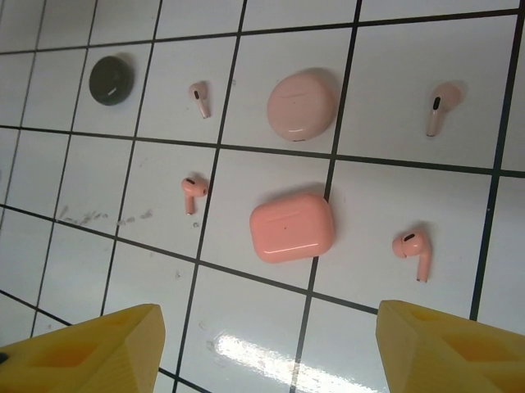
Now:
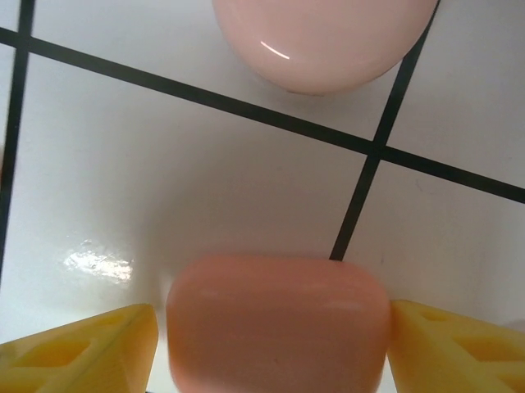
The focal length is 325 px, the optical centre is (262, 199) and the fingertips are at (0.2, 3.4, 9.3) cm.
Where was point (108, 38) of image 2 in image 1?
[242, 138]
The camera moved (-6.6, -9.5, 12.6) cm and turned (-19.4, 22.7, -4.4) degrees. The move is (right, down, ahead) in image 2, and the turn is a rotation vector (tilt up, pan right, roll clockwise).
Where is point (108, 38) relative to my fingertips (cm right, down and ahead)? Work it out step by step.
Same point in image 1: (242, 138)
Lens distortion: small
Without the rotation = (242, 138) rotated by (19.4, -22.7, 4.4) degrees = (98, -14)
Shift in y = -14 − 38 = -52 px
Pixels from centre = -14 − 199 = -213 px
Depth = (focal length × move down − pixels from centre × move ahead) ÷ shift = (325 × (-9.5) − (-213) × 12.6) ÷ (-52) = (-3087.5 − (-2683.8)) ÷ (-52) = -403.7 ÷ (-52) = 7.8 cm
Right of the camera = (x − centre x) × depth ÷ focal length = (108 − 262) × 7.8 ÷ 325 = -3.7 cm
Down from the camera = (y − centre y) × depth ÷ focal length = (38 − 199) × 7.8 ÷ 325 = -3.9 cm
Offset = (right, down, depth) − fingertips = (-3.7, -3.9, 7.8) − (0.2, 3.4, 9.3) = (-3.9, -7.3, -1.5) cm
Is that point where the fingertips would close? no
